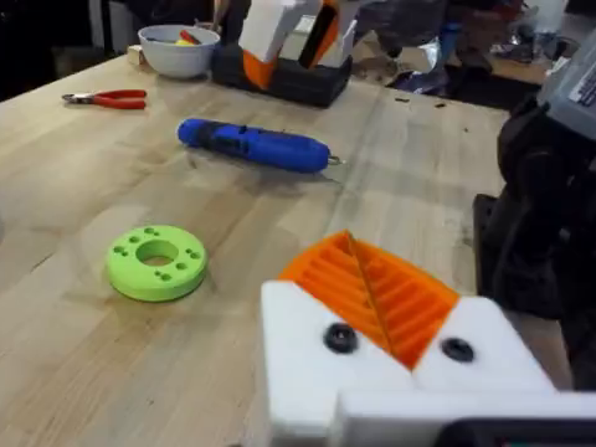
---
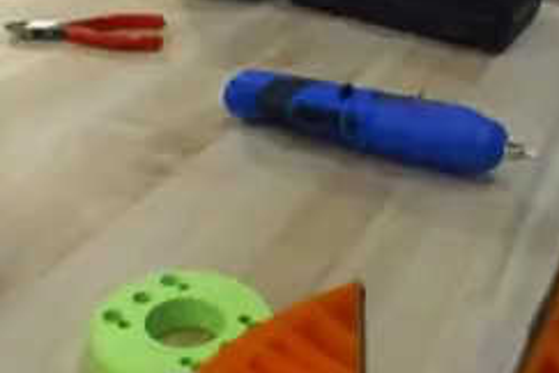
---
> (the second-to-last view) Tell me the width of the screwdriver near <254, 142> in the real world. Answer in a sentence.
It measures about 43 mm.
